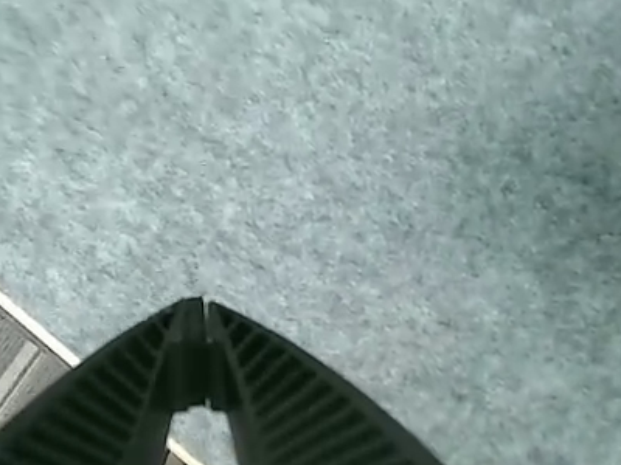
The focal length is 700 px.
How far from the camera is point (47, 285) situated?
0.266 metres

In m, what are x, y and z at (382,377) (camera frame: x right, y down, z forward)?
(0.025, 0.052, 0.256)

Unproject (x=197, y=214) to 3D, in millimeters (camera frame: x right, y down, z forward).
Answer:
(-41, -6, 255)

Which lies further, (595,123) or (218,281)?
(218,281)

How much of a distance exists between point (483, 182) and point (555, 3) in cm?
6.1

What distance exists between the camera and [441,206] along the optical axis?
0.244m

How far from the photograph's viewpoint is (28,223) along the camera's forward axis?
0.862 ft

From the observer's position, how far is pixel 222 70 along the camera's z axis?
245mm

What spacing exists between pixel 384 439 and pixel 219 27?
0.184 m

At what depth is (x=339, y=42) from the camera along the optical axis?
239 millimetres

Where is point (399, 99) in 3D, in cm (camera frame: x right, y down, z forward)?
(3.0, -4.5, 24.0)

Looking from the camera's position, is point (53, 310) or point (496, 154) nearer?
point (496, 154)

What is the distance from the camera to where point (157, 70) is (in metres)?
0.248

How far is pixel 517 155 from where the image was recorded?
0.782 feet

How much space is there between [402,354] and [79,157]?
0.139 m

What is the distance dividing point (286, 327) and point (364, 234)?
0.147 ft

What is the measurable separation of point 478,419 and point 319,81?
5.11 inches

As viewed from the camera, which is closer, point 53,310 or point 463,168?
point 463,168

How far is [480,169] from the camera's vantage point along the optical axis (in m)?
0.240

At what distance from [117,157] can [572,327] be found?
0.169 meters

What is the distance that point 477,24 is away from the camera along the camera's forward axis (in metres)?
0.233
